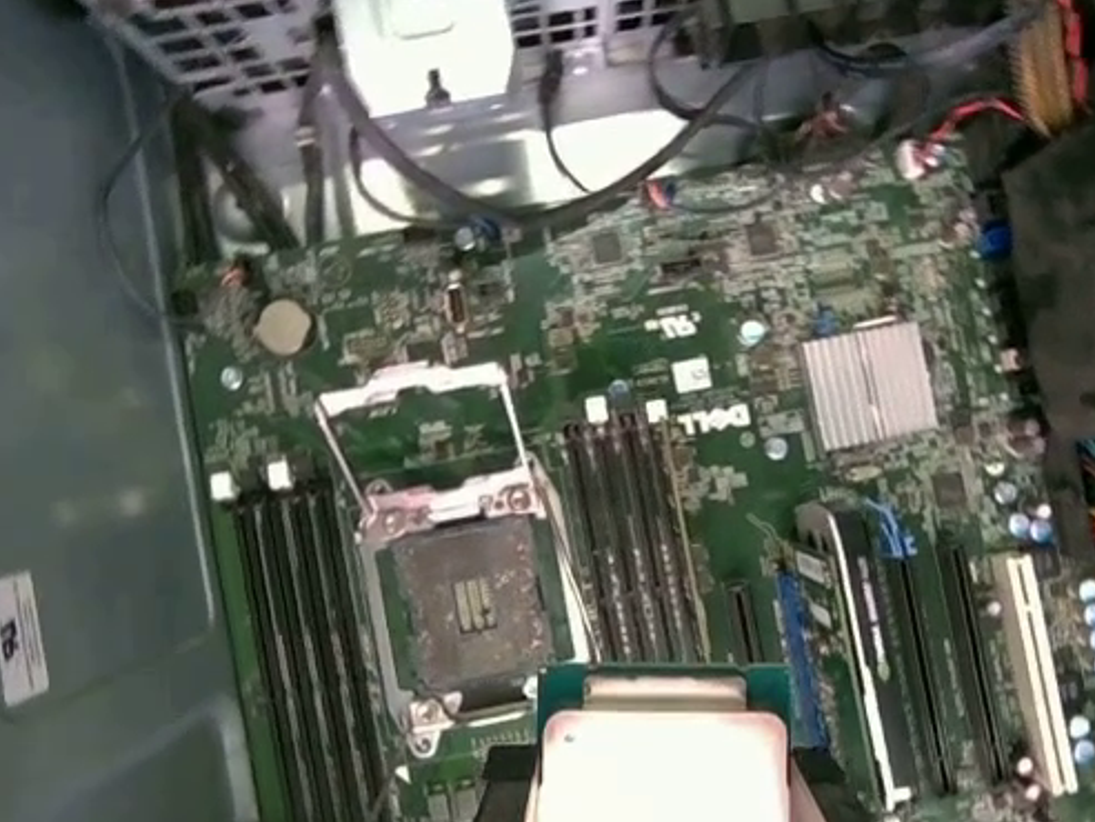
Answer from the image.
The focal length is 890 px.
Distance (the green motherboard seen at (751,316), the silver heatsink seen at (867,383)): 5 cm.
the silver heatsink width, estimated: 4 cm.
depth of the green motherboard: 33 cm.
